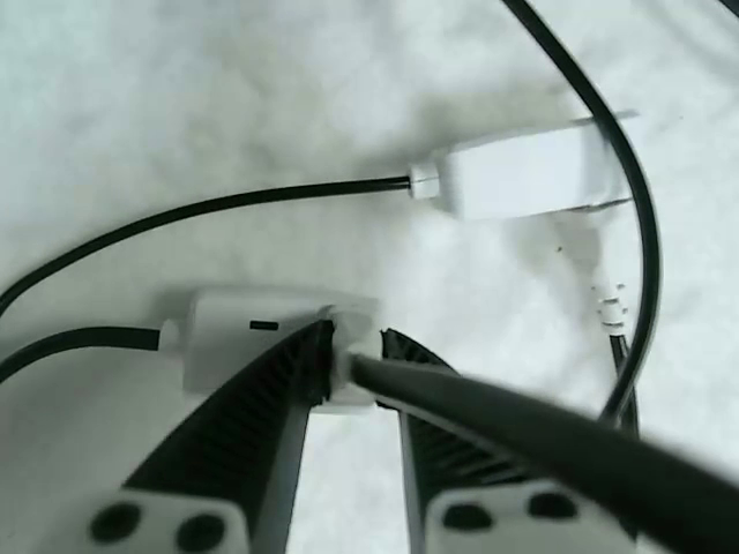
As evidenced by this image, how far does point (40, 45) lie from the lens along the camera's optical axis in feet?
0.41

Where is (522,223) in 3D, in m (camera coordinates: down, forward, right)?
(-0.012, 0.133, 0.040)

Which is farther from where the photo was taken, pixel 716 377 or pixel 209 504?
pixel 716 377

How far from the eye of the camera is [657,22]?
0.13m

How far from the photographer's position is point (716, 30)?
0.14m

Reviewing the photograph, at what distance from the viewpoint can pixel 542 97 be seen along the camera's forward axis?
0.13 meters

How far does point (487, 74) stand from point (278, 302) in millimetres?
77

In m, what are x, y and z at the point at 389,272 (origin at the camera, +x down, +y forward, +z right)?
(0.001, 0.131, 0.007)

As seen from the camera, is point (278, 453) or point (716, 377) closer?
point (278, 453)

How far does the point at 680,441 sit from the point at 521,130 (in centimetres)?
9.3

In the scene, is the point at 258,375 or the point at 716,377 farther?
the point at 716,377

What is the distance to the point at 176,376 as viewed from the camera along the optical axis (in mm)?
131

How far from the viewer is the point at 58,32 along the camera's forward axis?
0.408ft

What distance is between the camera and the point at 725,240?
13.8 cm

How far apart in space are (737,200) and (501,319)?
0.229 ft

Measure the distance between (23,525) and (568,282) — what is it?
5.93 inches

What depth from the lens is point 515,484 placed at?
0.08m
